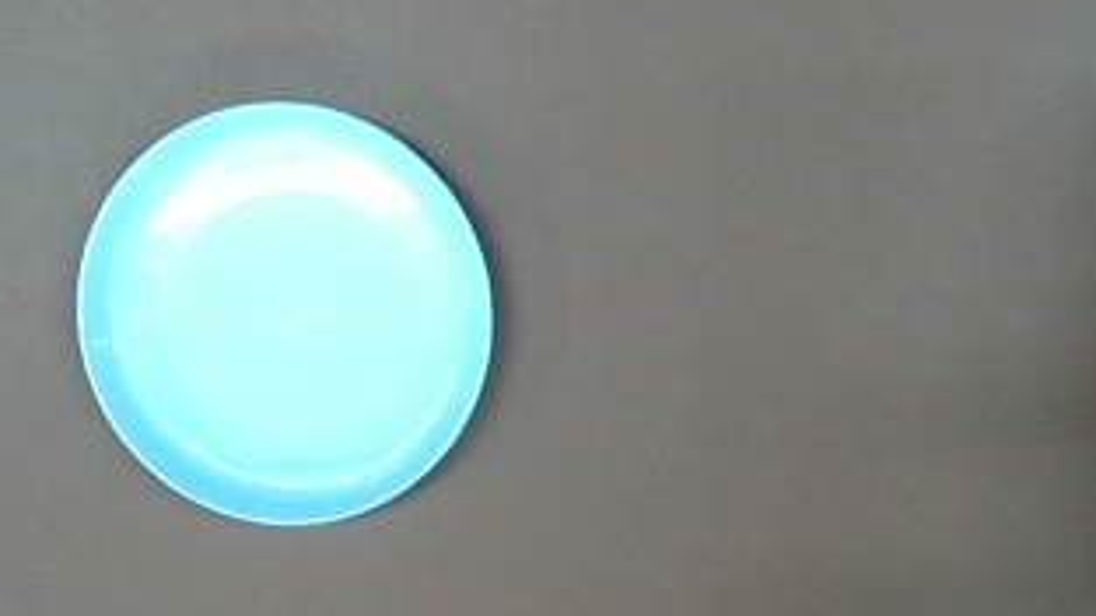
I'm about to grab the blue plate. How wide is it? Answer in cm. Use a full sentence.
The physical width of the blue plate comes out to 18.3 centimetres.
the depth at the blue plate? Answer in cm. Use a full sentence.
As far as I can tell, the blue plate is 60.2 centimetres from the camera.
